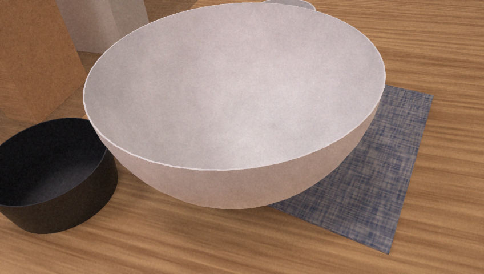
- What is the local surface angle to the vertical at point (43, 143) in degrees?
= 6
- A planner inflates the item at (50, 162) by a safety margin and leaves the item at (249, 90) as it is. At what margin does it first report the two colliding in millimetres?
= 25
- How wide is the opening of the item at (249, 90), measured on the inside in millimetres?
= 253
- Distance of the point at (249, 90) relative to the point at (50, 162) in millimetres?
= 246
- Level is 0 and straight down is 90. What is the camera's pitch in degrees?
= 43
